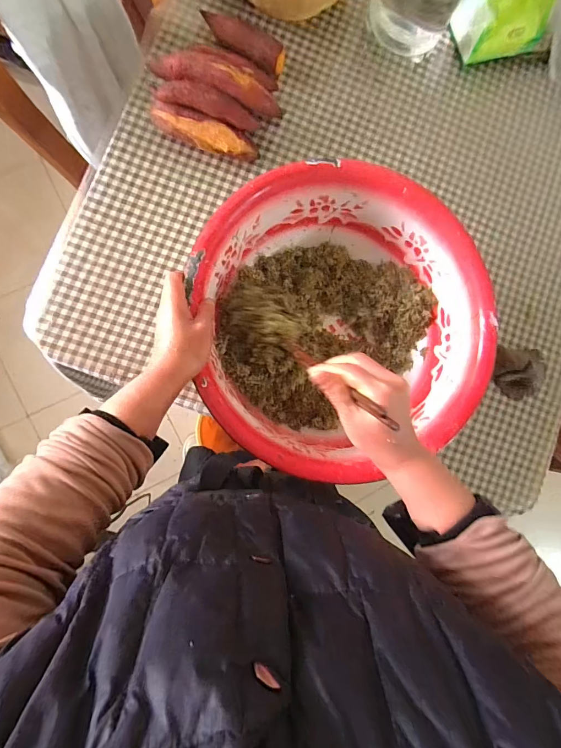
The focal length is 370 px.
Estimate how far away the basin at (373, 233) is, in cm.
50.0
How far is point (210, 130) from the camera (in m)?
0.52
